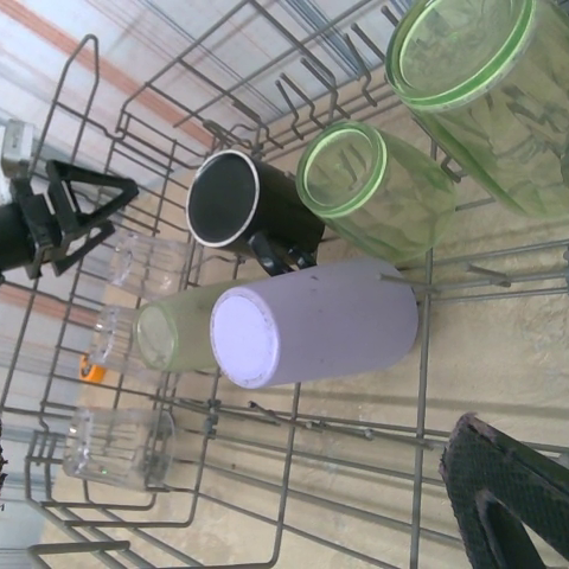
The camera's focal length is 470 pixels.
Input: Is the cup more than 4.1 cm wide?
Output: yes
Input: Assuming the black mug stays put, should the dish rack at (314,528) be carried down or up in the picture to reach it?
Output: up
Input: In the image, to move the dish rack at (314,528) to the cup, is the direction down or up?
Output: up
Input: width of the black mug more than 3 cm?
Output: yes
